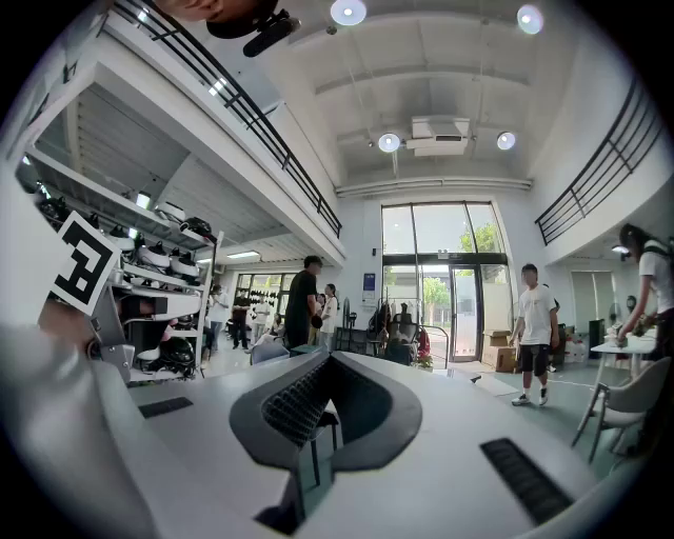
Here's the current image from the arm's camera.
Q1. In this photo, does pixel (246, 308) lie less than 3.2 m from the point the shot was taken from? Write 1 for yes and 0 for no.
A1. 0

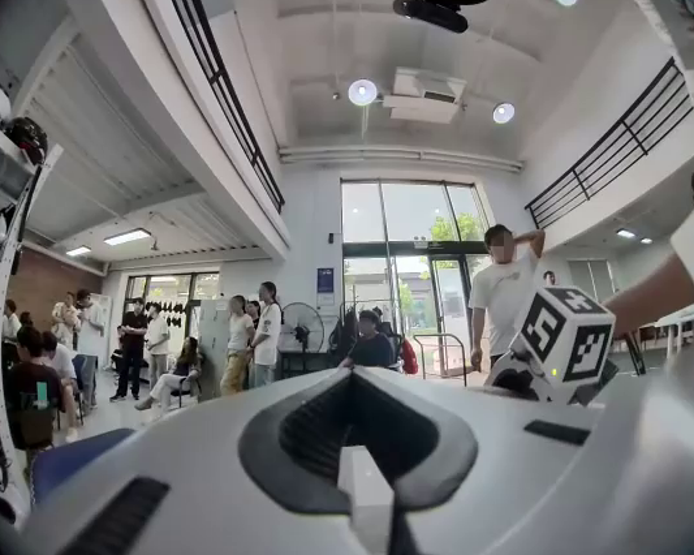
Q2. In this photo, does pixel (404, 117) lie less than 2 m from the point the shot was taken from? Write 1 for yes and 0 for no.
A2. 0

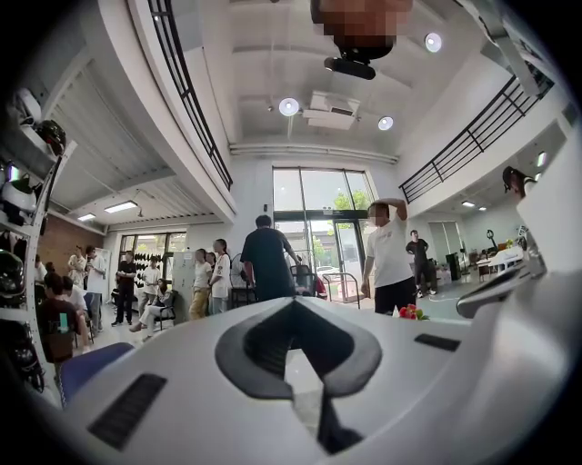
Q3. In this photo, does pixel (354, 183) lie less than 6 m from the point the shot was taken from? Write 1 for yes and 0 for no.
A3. 1

